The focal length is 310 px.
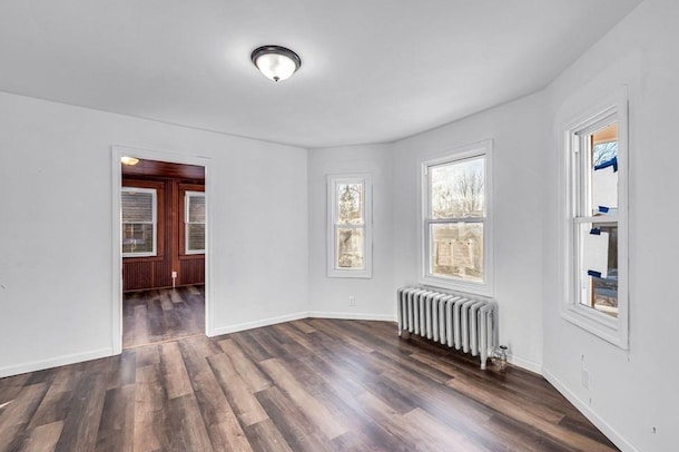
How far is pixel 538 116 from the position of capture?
281 centimetres

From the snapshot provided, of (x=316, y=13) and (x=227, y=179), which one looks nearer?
(x=316, y=13)

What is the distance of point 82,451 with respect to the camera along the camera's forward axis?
189cm

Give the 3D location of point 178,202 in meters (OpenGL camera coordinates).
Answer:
(-3.79, 0.56, -7.19)

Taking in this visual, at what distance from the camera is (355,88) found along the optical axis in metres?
2.73

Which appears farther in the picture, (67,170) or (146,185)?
(146,185)

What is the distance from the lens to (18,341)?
2.88 metres

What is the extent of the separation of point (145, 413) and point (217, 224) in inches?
87.3

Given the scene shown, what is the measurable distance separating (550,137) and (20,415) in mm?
4766

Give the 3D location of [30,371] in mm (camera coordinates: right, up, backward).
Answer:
(-2956, -1390, -2922)

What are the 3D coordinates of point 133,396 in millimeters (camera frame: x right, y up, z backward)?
(-1701, -1408, -2516)

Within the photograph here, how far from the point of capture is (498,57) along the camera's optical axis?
2.23 meters

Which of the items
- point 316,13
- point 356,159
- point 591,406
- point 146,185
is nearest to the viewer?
point 316,13

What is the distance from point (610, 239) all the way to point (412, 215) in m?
2.25

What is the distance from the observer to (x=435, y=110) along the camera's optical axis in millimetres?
3248

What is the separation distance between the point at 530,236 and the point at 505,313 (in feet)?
2.71

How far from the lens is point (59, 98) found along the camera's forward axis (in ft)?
9.64

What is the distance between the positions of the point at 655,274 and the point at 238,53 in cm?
289

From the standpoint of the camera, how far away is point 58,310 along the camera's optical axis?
304 cm

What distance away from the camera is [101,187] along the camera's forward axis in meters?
3.27

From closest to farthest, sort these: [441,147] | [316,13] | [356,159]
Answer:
[316,13]
[441,147]
[356,159]

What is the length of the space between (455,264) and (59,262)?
4.25 m

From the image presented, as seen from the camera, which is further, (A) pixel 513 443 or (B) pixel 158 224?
(B) pixel 158 224
